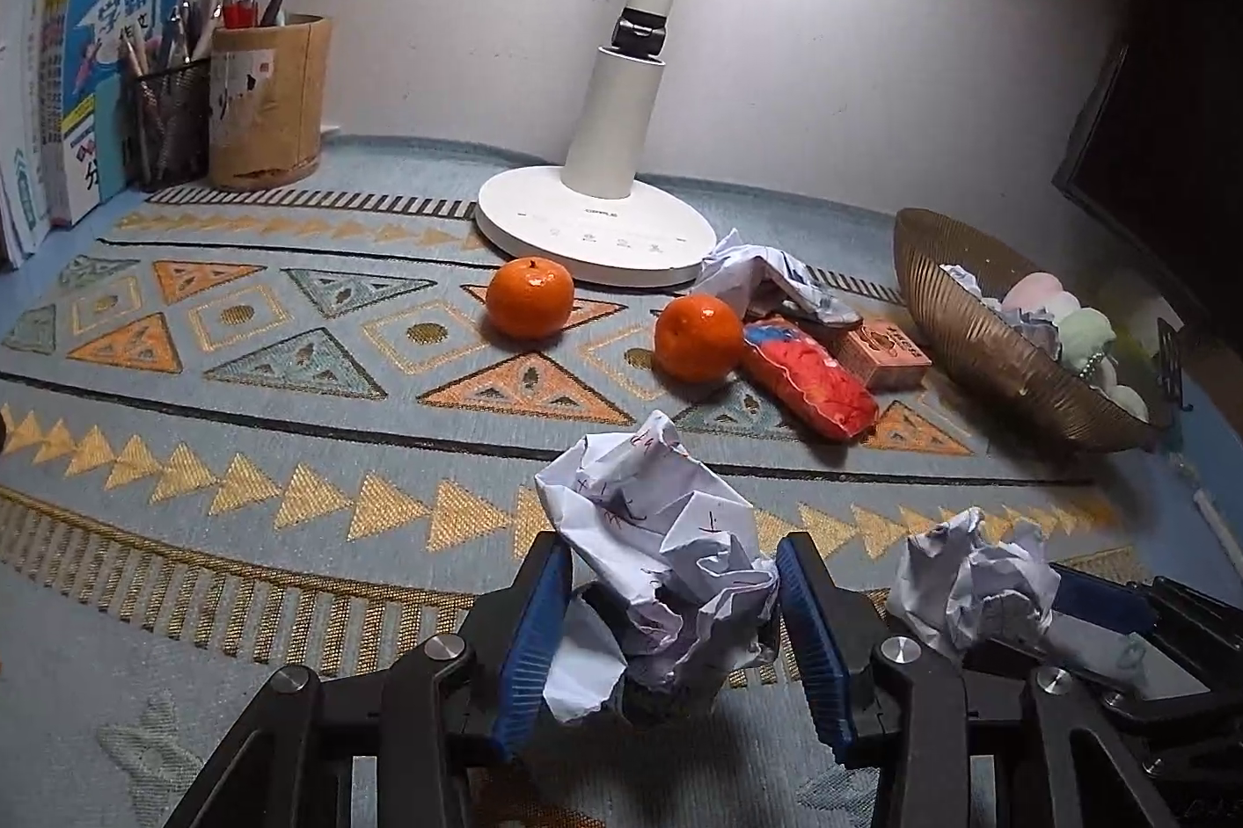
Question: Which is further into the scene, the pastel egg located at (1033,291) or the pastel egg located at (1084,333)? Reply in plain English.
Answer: the pastel egg located at (1033,291)

